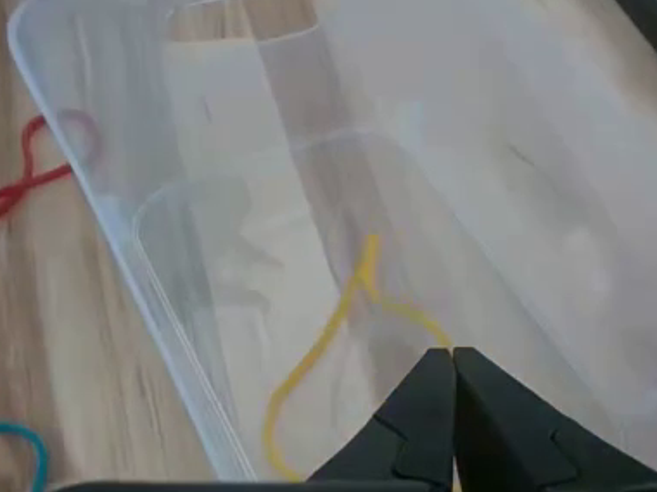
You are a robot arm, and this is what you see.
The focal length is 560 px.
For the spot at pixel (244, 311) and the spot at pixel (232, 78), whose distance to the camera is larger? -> spot at pixel (232, 78)
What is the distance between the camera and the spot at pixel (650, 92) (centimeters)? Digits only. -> 29.0
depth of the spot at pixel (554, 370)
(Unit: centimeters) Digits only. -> 19.6
